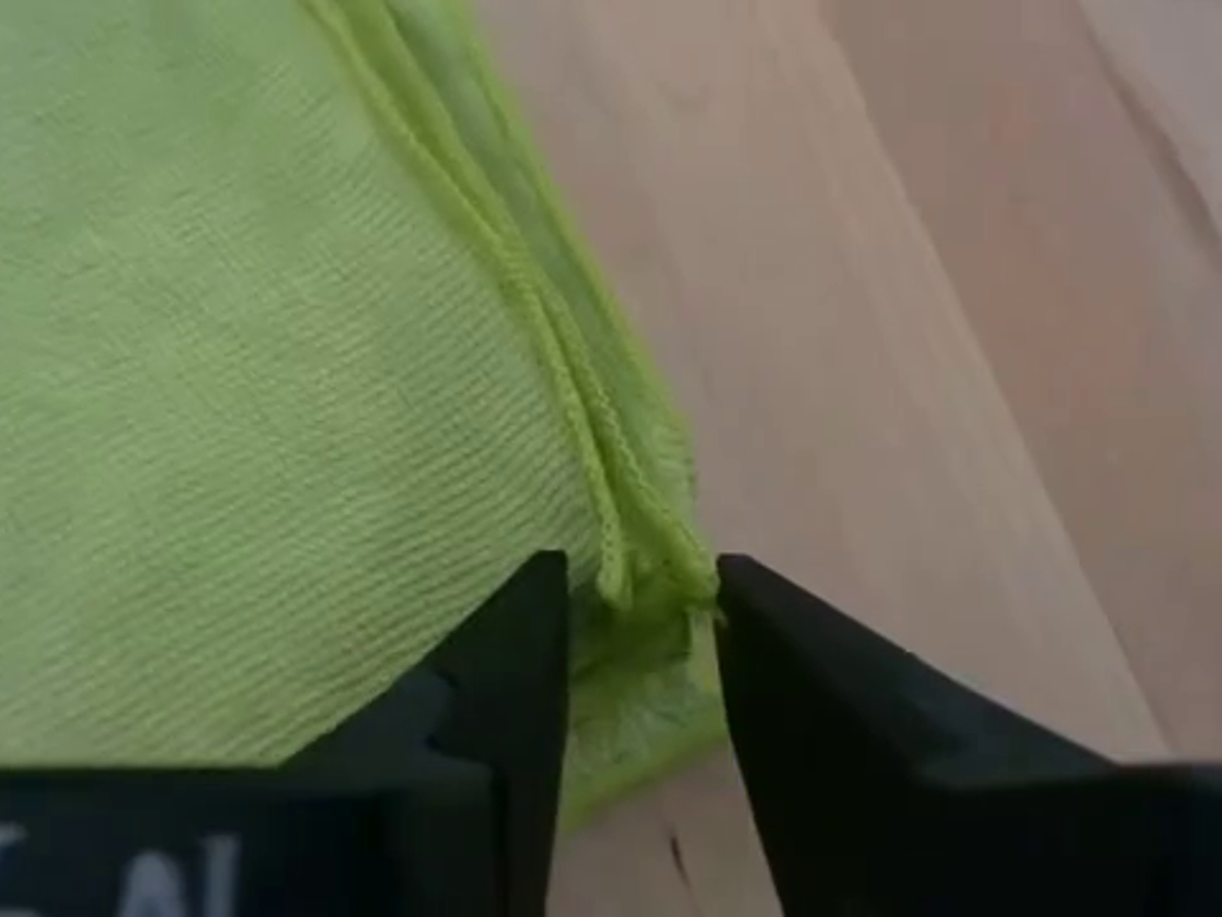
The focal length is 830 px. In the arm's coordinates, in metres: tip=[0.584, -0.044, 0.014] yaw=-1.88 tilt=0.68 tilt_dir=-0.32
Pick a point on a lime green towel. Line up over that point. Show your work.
Lime green towel: at (210, 380)
Where the gripper would land: (660, 596)
Gap right in the image ≈ -0.063 m
Gap up in the image ≈ 0.030 m
Image right, in the arm's axes = (cos(yaw), sin(yaw)) = (cos(-1.88), sin(-1.88)) = (-0.304, -0.953)
Image up, in the arm's axes = (-sin(yaw), cos(yaw)) = (0.953, -0.304)
Move = gap right · image right + gap up · image up = -0.063 · (-0.304, -0.953) + 0.030 · (0.953, -0.304) = (0.048, 0.051) m
Target = tip + move = (0.584, -0.044) + (0.048, 0.051) = (0.632, 0.007) m
Length of the move = √(0.048² + 0.051²) = 0.070 m
Lined up to begin with (within 0.02 m)? 0.070 ≥ 0.02, so no
